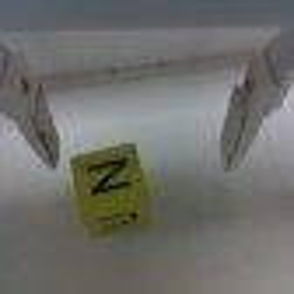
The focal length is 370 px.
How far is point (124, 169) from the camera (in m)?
0.18
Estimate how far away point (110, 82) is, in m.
0.25
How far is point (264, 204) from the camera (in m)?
0.21
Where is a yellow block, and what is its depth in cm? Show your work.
Location: (113, 190)
Edges: (79, 197), (144, 181)
Apparent size = √((144 − 79)² + (197 − 181)²) = 67 px
Physical size ≈ 3.2 cm
Depth = focal length × physical size / apparent size = 370 × 3.2 / 67 = 17.7 cm
